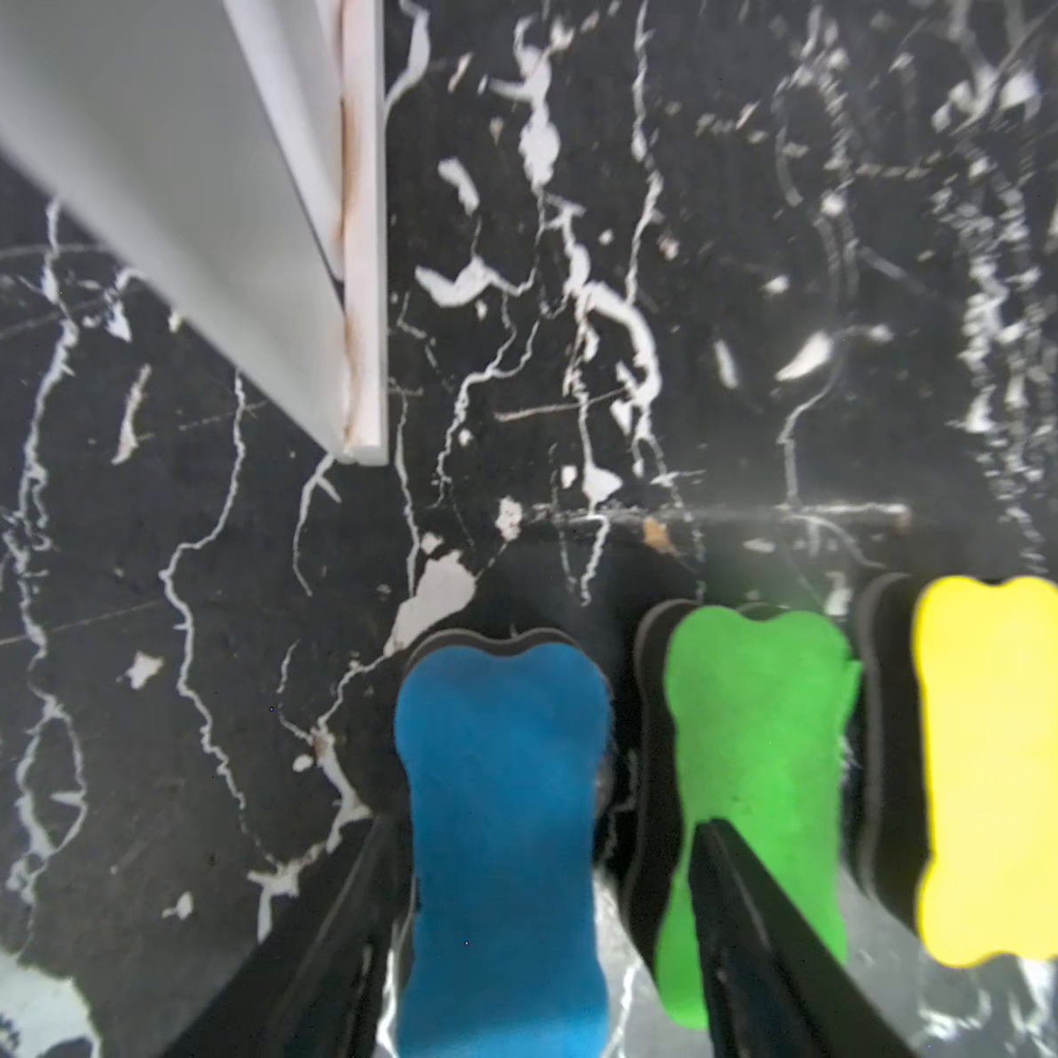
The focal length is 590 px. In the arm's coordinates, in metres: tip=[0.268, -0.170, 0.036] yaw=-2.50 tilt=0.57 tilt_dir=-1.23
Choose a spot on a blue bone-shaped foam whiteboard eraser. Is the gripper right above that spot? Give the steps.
Blue bone-shaped foam whiteboard eraser: pixel (499, 733)
Spot straight below the gripper: (542, 833)
Offset right in the image: about -0.007 m
Offset up in the image: about 0.015 m
Image right, in the arm's axes = (cos(yaw), sin(yaw)) = (cos(-2.50), sin(-2.50)) = (-0.801, -0.598)
Image up, in the arm's axes = (-sin(yaw), cos(yaw)) = (0.598, -0.801)
Move = offset right * image right + offset up * image up = -0.007 * (-0.801, -0.598) + 0.015 * (0.598, -0.801) = (0.015, -0.008) m
New position = tip + move = (0.268, -0.170) + (0.015, -0.008) = (0.283, -0.178) m
Length of the move = sqrt(0.015^2 + (-0.008)^2) = 0.017 m
Lined up (within 0.02 m)? 0.017 < 0.02, so yes
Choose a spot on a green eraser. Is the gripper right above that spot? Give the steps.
Green eraser: pixel (756, 733)
Spot straight below the gripper: (542, 833)
Offset right in the image: about 0.040 m
Offset up in the image: about 0.014 m
Image right, in the arm's axes = (cos(yaw), sin(yaw)) = (cos(-2.50), sin(-2.50)) = (-0.801, -0.598)
Image up, in the arm's axes = (-sin(yaw), cos(yaw)) = (0.598, -0.801)
Move = offset right * image right + offset up * image up = 0.040 * (-0.801, -0.598) + 0.014 * (0.598, -0.801) = (-0.024, -0.035) m
New position = tip + move = (0.268, -0.170) + (-0.024, -0.035) = (0.244, -0.205) m
Length of the move = sqrt((-0.024)^2 + (-0.035)^2) = 0.042 m
Lined up (within 0.02 m)? 0.042 >= 0.02, so no
